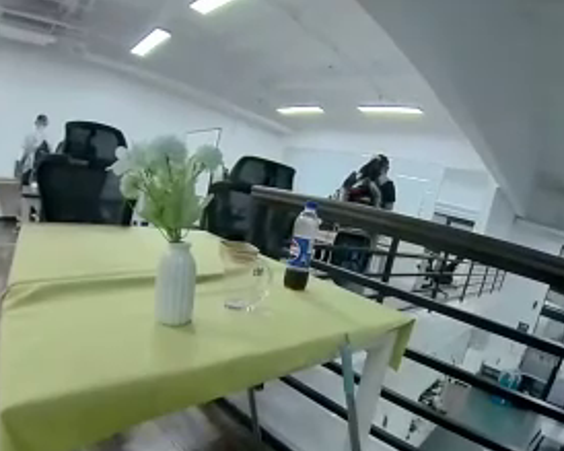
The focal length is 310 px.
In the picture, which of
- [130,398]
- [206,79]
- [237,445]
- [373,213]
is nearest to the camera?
[130,398]

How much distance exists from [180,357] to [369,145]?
6123 mm

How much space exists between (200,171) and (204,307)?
24.1cm

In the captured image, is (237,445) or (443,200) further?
(443,200)

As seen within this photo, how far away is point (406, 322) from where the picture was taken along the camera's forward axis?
714 millimetres

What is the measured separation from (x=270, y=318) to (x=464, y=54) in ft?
8.101

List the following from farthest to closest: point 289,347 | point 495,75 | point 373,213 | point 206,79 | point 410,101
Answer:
1. point 206,79
2. point 410,101
3. point 495,75
4. point 373,213
5. point 289,347

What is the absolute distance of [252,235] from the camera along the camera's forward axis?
1.470 metres

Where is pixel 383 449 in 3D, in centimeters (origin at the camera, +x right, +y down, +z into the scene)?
(33.2, 85.0, 94.0)

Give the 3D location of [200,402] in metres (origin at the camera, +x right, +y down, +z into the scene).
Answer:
(-0.119, 0.219, 0.380)

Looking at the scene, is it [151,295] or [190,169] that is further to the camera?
[151,295]

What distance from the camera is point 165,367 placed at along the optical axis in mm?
374

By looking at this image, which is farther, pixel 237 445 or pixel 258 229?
pixel 258 229

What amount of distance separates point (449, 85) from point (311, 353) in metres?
2.568

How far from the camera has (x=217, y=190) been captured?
5.452ft

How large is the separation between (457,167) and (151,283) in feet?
17.942

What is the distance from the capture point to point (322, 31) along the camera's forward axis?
4.209 meters

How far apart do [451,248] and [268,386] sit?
113.3 centimetres

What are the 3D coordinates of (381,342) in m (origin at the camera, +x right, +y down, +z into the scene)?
(0.238, 0.292, 0.714)

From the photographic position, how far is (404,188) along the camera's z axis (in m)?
5.483

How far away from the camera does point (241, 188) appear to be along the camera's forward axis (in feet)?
5.391

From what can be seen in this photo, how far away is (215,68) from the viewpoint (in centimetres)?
590.3

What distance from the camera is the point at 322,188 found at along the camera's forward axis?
6457 mm
